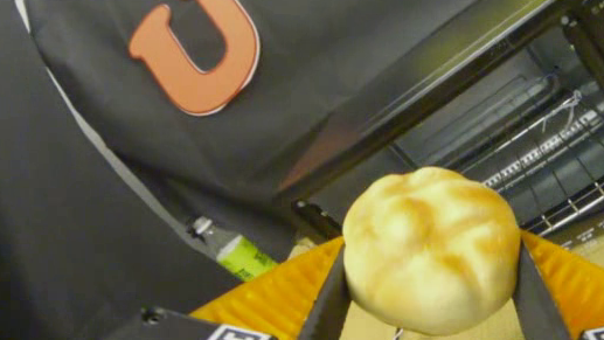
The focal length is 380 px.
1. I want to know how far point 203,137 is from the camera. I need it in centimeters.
roughly 79.9 cm
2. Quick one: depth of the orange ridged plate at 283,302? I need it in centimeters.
roughly 10.9 cm
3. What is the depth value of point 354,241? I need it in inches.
roughly 5.4 in
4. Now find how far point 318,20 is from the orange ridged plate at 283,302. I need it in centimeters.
roughly 60.5 cm
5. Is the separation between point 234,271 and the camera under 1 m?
yes
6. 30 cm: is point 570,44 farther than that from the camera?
no
